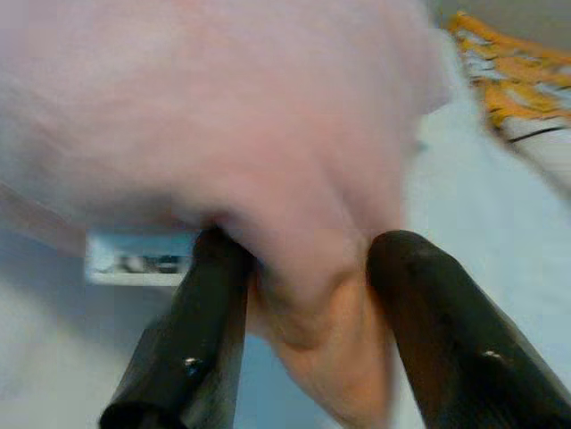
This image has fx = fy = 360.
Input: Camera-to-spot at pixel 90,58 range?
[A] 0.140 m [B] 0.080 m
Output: [B]
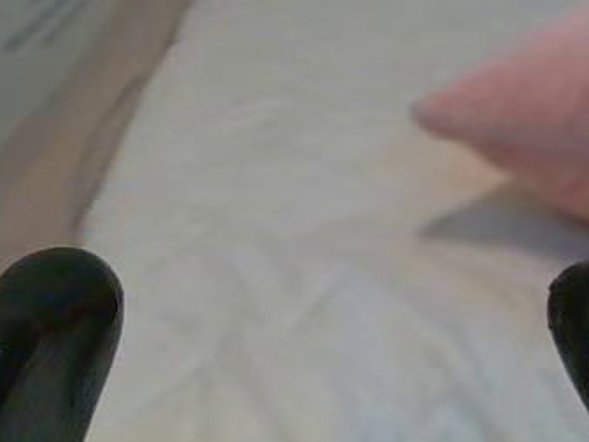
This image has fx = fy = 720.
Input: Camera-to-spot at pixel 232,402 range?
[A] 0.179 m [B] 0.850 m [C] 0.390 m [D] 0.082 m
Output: [C]
